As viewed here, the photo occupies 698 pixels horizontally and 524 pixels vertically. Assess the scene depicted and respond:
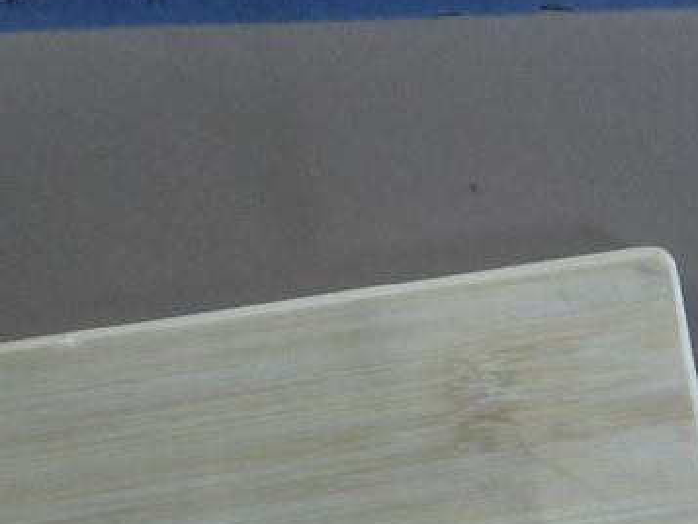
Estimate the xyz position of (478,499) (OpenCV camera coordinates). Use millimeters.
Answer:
(25, 45, 174)

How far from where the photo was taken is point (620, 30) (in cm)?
19.6

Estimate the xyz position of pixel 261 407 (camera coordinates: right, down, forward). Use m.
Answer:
(-0.017, 0.028, 0.177)

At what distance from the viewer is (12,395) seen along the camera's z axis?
0.18m

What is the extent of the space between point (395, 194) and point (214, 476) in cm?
6.8

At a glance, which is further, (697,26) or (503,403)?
(697,26)

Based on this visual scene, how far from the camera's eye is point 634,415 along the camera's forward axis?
0.572 ft

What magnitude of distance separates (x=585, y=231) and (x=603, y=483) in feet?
0.17

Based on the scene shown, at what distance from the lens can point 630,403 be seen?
0.573 ft

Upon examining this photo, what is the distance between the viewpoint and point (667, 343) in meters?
0.17

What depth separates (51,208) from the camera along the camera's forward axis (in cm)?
19.5

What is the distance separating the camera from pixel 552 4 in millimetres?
197

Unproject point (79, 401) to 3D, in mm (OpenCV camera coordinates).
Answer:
(-52, 27, 178)

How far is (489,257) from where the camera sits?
193 mm

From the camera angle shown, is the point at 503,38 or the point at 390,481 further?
the point at 503,38

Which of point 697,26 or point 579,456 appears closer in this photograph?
point 579,456

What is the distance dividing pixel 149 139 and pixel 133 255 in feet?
0.08

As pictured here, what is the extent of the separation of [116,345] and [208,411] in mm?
22

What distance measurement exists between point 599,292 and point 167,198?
3.61 inches

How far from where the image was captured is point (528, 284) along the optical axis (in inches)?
6.97

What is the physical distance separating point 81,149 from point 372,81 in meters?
0.06
